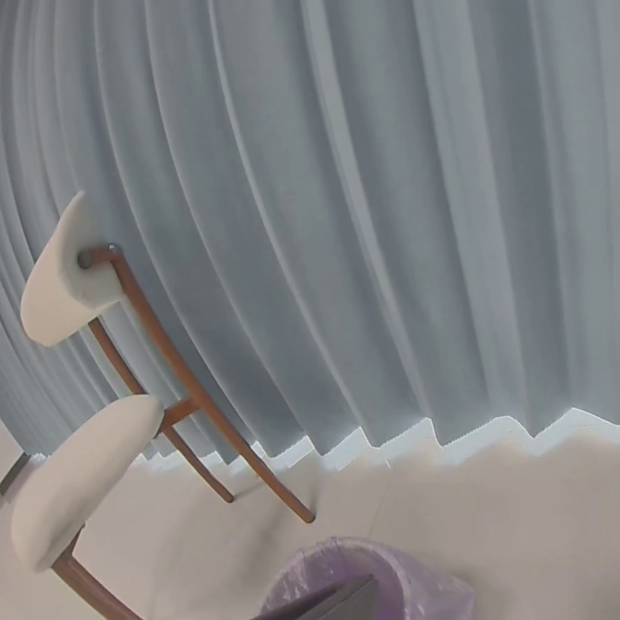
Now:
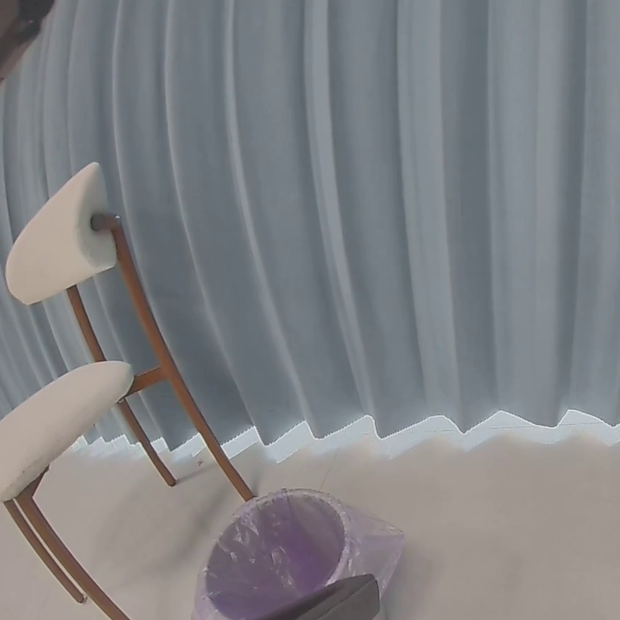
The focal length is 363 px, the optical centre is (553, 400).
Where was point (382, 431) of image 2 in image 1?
[443, 437]
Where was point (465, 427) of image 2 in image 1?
[534, 429]
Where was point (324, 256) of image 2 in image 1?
[358, 249]
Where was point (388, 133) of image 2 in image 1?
[413, 96]
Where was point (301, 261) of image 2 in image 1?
[332, 258]
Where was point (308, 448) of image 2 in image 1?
[367, 457]
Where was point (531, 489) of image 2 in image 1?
[613, 503]
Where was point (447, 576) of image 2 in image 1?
[523, 610]
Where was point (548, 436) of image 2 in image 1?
out of view
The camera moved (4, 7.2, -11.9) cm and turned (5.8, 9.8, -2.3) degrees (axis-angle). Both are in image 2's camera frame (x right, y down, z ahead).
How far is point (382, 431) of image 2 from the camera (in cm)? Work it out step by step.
Same point in image 1: (443, 437)
Lens distortion: too large to triangulate
Depth: about 88.7 cm
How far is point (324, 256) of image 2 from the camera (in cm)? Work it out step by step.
Same point in image 1: (358, 249)
Lens distortion: too large to triangulate
Depth: about 70.9 cm
